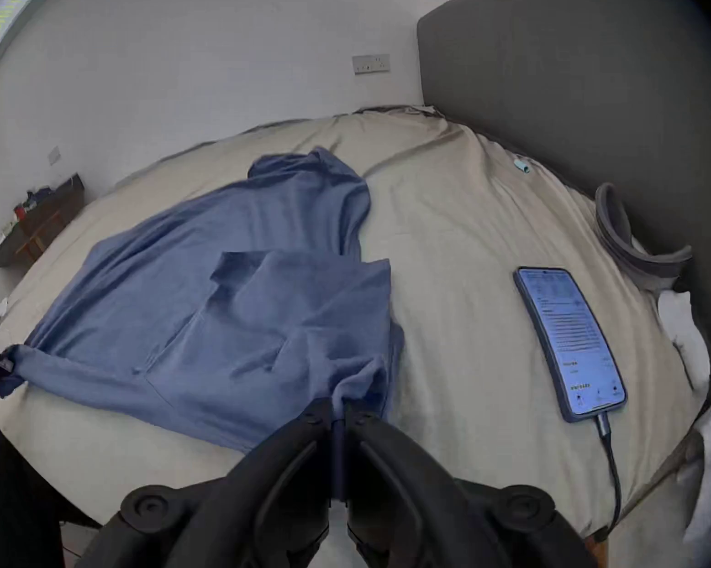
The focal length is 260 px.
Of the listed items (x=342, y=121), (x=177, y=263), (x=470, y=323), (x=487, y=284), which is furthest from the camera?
(x=342, y=121)

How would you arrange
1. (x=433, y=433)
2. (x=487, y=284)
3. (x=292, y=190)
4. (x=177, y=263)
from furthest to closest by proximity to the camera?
(x=292, y=190) → (x=177, y=263) → (x=487, y=284) → (x=433, y=433)

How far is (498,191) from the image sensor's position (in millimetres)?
378

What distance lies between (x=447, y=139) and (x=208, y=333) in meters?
0.705

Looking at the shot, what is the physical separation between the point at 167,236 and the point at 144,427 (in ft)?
1.033

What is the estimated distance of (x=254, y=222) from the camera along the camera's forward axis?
34.1 cm

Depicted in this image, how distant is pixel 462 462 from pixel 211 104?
157.7cm

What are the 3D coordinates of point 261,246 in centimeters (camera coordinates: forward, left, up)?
(29.7, 11.2, 4.6)

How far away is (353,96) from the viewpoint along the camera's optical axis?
1.096 metres

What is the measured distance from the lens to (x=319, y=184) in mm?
399

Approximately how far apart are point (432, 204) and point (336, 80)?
3.717 feet

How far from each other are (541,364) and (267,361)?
22.5cm

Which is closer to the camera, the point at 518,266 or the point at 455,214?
the point at 518,266

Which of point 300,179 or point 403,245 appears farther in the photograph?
point 300,179

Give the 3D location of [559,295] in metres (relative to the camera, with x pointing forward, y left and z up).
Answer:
(0.212, -0.207, -0.009)

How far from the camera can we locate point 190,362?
18.6 cm

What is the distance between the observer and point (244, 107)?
1.053 meters

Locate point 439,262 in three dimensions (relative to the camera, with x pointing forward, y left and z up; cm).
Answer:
(26.9, -9.1, 2.4)

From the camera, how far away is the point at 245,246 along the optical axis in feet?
0.992

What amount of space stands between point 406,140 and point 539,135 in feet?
1.111

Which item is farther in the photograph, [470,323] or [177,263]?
[177,263]

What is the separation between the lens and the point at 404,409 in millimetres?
167

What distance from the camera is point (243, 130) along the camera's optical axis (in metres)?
1.137
